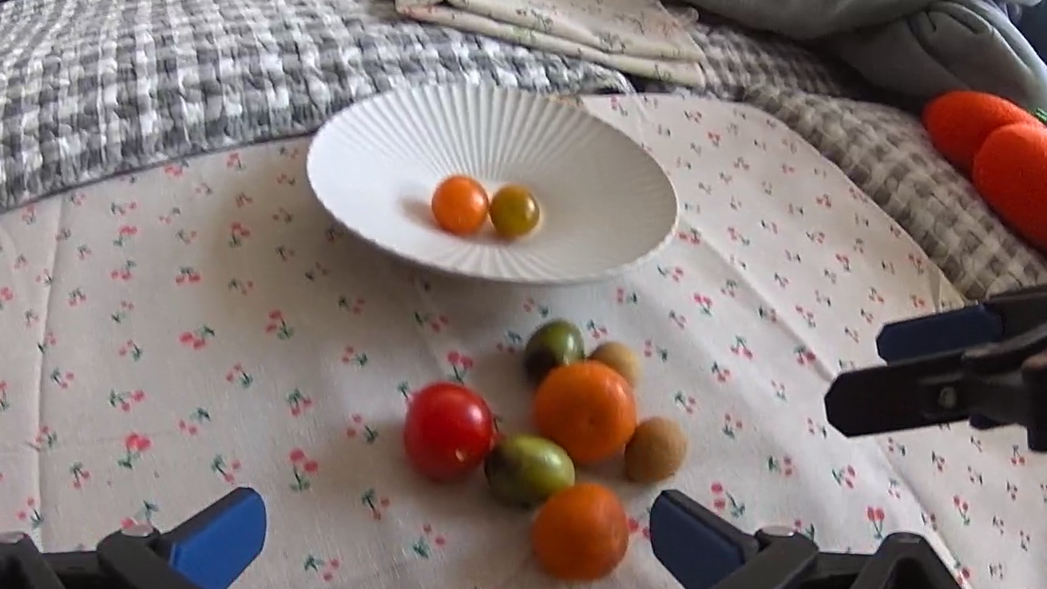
Between the cherry-print cloth at (125, 348) and the red tomato, the nearer to the camera turns out to be the red tomato.
The width across the red tomato works out to 1.4 inches.
The depth of the small tan fruit at (617, 356) is 10.4 inches.
